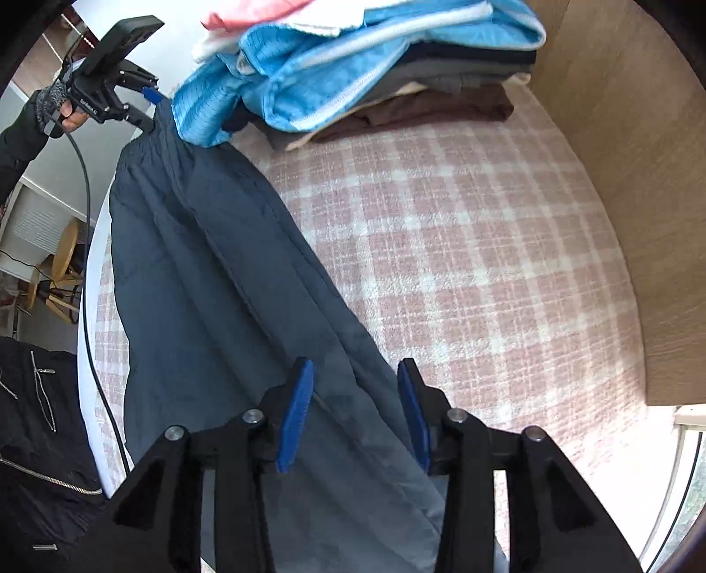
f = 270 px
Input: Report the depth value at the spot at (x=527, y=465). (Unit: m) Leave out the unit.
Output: 0.056
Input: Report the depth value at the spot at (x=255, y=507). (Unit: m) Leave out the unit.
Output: 0.046
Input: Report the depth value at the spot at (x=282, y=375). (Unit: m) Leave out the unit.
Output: 0.203
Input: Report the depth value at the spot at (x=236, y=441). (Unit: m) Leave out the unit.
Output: 0.068
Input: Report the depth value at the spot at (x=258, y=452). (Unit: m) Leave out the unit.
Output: 0.069
